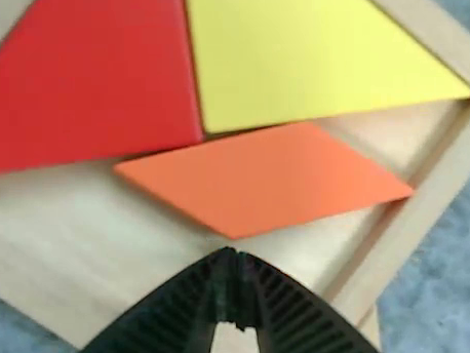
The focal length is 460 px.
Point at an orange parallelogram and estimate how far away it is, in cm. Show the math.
Pixel: (266, 181)
Endpoints: (251, 132), (275, 228)
Apparent size = sqrt((275 - 251)**2 + (228 - 132)**2) = 99 px
True size ~ 2.5 cm
Distance = focal length * true size / apparent size = 460 * 2.5 / 99 = 11.6 cm
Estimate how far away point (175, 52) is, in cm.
10.8
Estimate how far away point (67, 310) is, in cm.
11.3
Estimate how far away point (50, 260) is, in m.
0.12
